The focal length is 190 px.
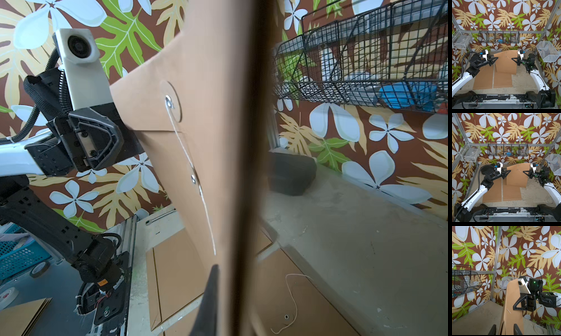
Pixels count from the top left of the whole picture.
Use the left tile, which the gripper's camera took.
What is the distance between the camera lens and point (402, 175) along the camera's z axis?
1.573 feet

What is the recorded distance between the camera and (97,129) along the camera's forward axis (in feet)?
0.689

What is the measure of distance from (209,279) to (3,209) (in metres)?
0.565

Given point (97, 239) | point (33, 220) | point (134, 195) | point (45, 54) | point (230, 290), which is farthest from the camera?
point (134, 195)

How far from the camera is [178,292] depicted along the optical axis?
1.539 feet

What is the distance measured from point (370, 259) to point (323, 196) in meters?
0.203

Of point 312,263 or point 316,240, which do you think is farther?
point 316,240

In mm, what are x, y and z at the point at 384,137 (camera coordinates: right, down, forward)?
(402, -71, 482)

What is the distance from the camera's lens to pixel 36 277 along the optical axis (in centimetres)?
68.5

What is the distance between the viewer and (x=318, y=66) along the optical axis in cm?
55.6

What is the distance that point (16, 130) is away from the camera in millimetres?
581

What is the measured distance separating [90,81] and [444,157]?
63.0cm

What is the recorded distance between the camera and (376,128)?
491 millimetres

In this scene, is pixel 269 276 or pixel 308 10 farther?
pixel 308 10

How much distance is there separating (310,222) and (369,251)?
0.135 metres

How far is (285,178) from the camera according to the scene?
597 millimetres

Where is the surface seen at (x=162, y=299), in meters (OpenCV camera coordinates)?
(-0.155, 0.306, 0.468)
